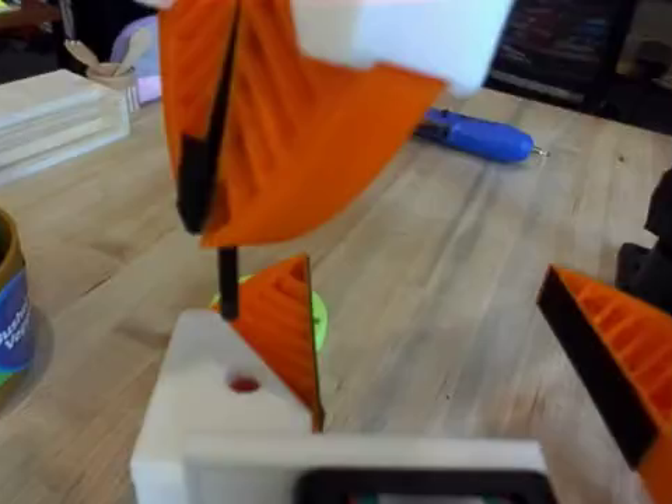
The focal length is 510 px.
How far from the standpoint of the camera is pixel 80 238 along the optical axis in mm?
447

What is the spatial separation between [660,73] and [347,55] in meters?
2.268

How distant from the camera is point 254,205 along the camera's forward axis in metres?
0.094

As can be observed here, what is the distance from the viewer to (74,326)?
0.365 m

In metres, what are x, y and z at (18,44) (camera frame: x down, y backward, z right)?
(-1.232, -2.934, -1.880)

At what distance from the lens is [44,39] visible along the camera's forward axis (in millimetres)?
2945

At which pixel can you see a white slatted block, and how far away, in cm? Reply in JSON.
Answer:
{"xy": [18, 119], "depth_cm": 50.6}

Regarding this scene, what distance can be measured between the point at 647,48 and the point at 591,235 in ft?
5.706

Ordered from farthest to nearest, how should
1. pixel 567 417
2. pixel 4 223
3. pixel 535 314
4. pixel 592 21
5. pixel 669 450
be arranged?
pixel 592 21, pixel 535 314, pixel 567 417, pixel 4 223, pixel 669 450

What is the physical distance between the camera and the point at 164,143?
60.7 centimetres

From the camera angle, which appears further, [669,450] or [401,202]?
[401,202]

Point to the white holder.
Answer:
(214, 406)

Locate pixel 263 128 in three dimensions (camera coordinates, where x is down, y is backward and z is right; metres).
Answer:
(-0.022, -0.090, -0.013)

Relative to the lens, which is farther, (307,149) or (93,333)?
(93,333)

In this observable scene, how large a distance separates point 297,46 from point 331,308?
0.345 m

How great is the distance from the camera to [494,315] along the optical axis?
435 mm

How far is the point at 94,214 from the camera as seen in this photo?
0.478 m

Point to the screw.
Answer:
(227, 280)

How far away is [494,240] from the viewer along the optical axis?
52.7cm

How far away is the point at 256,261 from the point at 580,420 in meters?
0.276
